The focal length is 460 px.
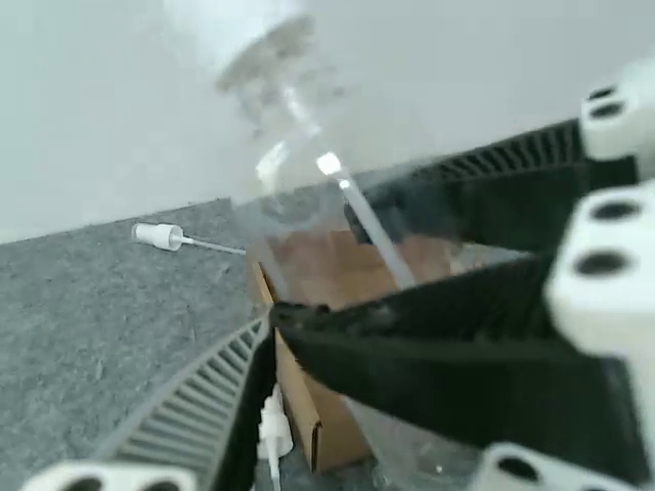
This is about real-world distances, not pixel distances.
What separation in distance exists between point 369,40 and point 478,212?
40.4cm

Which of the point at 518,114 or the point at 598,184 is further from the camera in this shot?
the point at 518,114

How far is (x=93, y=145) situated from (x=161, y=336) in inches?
8.68

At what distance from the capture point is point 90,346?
12.00 inches

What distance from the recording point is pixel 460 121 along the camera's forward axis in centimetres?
55.4

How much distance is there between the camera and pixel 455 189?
0.346 feet

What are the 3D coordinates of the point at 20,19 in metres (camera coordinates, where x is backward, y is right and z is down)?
(-0.350, -0.233, -0.177)

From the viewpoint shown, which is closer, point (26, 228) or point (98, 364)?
point (98, 364)

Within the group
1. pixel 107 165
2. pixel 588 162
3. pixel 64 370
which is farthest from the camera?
pixel 107 165

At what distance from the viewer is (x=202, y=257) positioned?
0.365 meters

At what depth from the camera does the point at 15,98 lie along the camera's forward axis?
38.2cm

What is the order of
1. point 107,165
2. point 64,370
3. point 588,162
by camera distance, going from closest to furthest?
1. point 588,162
2. point 64,370
3. point 107,165

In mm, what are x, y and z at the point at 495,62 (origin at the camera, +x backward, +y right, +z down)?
(-517, 189, -211)

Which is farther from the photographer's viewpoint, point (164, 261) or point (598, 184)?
point (164, 261)

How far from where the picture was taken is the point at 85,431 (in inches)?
10.31

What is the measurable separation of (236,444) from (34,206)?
443 millimetres

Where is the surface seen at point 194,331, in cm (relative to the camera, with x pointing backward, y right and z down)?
(-31.2, -8.9, 5.4)

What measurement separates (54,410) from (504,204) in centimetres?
28.4

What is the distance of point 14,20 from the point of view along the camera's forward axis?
1.143 feet

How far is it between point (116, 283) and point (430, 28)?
1.255 ft

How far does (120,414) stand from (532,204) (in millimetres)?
258

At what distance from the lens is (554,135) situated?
3.62 inches

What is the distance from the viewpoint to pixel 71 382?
11.25 inches
